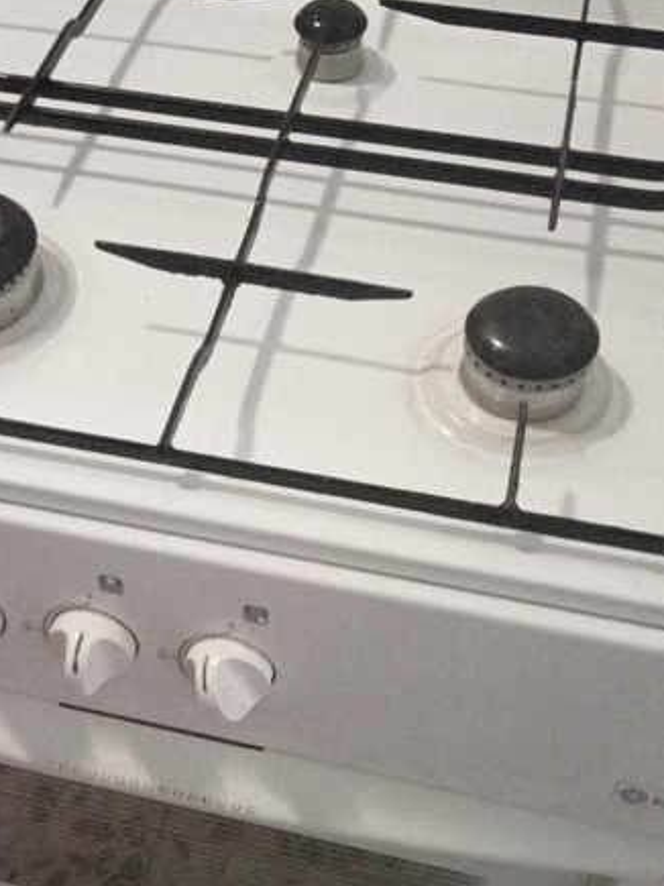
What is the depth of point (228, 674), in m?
0.527
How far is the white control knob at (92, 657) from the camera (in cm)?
54.9
